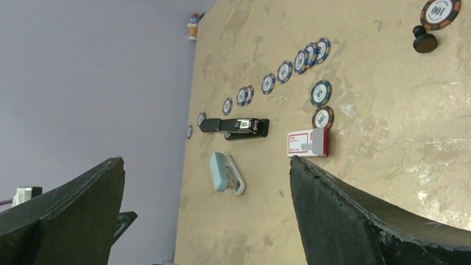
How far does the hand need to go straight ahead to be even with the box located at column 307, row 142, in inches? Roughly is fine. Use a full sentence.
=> The forward distance from the fingertips along the tool axis to the box located at column 307, row 142 is 9 inches.
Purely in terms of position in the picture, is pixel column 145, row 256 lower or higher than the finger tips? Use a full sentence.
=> In the picture, pixel column 145, row 256 appears lower than the finger tips.
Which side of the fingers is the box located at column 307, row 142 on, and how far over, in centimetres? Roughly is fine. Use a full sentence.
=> Taken left-right from the claw, the box located at column 307, row 142 is located 14 centimetres right.
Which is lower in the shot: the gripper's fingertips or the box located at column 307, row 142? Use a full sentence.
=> In the shot, the gripper's fingertips appear lower than the box located at column 307, row 142.
